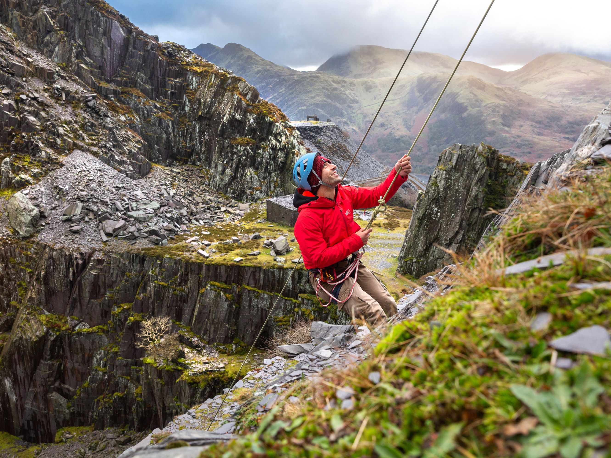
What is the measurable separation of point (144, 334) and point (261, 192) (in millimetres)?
17527

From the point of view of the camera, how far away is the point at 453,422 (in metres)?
1.62

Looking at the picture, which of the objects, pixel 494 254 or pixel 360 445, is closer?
pixel 360 445

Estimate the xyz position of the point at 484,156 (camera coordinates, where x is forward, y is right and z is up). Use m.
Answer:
(15.06, 8.27, 3.35)

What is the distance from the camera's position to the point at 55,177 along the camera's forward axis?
965 inches

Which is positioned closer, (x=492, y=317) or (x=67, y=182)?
(x=492, y=317)

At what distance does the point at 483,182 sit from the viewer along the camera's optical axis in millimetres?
15189

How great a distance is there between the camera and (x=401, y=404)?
1843 millimetres

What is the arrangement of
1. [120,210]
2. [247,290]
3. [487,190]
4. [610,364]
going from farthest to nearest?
[120,210]
[247,290]
[487,190]
[610,364]

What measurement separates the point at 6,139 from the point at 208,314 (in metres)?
23.8

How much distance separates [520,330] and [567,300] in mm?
326

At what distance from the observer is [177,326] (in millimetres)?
19973

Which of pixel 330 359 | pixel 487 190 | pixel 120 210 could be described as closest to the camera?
pixel 330 359

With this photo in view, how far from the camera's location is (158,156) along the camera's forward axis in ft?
119

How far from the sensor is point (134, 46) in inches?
1455

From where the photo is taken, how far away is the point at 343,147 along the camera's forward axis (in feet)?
170

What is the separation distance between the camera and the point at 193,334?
19.6 meters

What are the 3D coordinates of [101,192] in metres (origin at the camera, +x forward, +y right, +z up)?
(24.08, -15.69, 2.84)

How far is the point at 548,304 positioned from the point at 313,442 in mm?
1599

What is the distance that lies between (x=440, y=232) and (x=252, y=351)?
12.4 metres

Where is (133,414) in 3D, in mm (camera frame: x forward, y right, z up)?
(20476, -11201, -12057)

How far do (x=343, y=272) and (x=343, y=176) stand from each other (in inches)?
76.7
